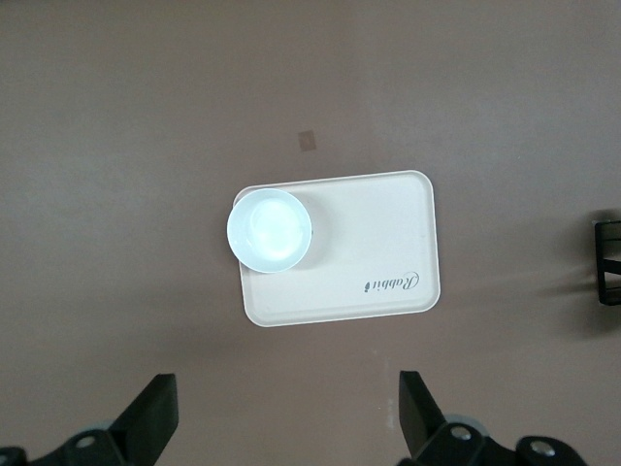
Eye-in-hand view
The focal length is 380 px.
The left/right gap between the gripper fingers and the bowl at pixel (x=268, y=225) measures 5.8 cm to the left.
According to the wrist camera, the bowl sits relative to the claw's center line at 4.4 cm up.
Along the tool axis, the bowl sits beyond the tool tip by 40.8 cm.
